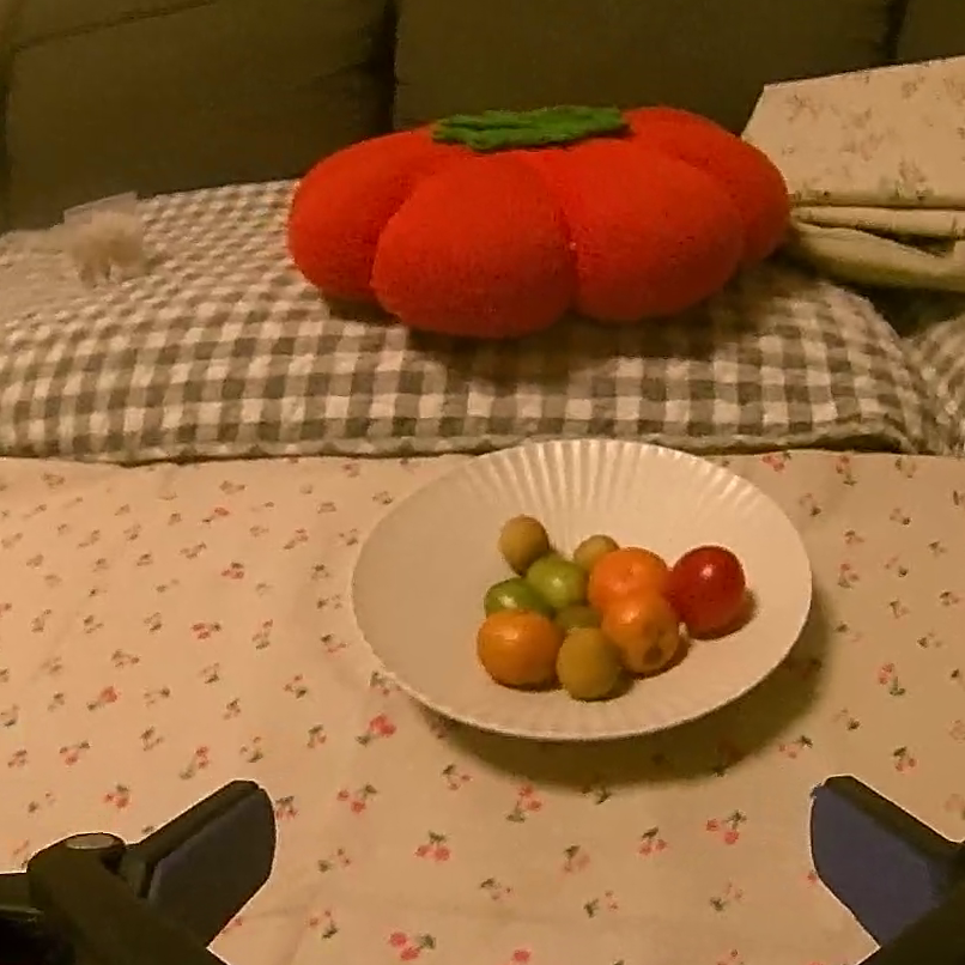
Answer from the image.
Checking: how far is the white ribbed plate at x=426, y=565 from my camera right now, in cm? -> The depth is 43.8 cm.
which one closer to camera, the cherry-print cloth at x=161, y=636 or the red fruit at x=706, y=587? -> I'd say the red fruit.
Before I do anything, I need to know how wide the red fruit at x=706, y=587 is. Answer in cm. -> 3.4 cm wide.
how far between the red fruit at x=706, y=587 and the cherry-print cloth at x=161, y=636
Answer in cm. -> The distance is about 28.3 cm.
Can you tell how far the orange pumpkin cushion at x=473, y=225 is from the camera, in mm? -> About 510 mm from the camera.
